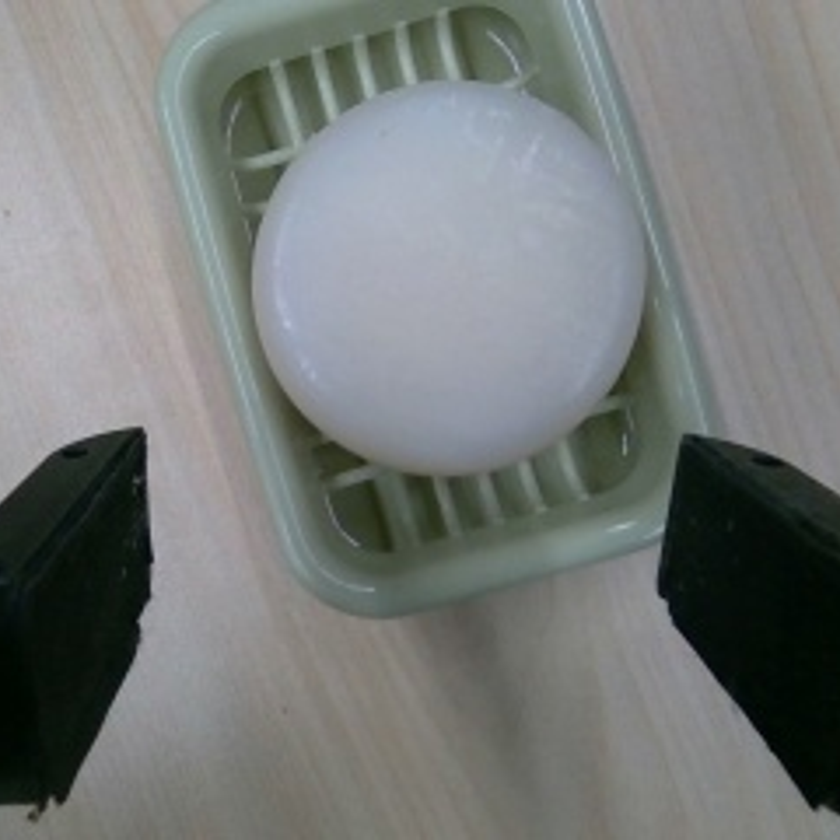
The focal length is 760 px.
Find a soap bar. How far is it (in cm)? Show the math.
Location: (446, 274)
Edges: (324, 127), (575, 428)
Apparent span = √((575 − 324)² + (428 − 127)²) = 392 px
Real span ≈ 6.5 cm
Distance = focal length × real span / apparent span = 760 × 6.5 / 392 = 12.6 cm
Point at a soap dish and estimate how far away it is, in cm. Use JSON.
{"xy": [201, 106], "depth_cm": 14.6}
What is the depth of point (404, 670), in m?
0.176
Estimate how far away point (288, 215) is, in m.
0.126
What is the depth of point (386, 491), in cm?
15.7
